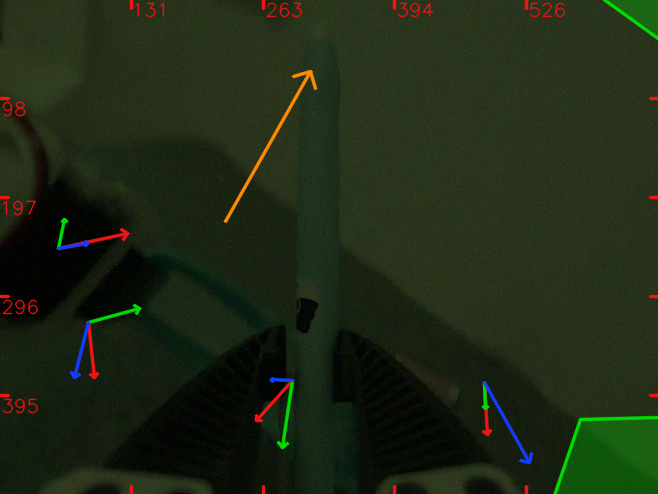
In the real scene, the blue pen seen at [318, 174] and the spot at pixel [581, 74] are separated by 0.314 meters, point to point.
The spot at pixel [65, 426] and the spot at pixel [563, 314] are 0.381 meters apart.
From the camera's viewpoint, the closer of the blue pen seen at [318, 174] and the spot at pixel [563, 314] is the blue pen seen at [318, 174].
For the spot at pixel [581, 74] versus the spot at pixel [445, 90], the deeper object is the spot at pixel [445, 90].
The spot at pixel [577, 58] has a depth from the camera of 0.353 meters.
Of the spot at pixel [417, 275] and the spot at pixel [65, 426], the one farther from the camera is the spot at pixel [417, 275].
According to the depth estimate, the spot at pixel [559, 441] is 0.398 meters from the camera.
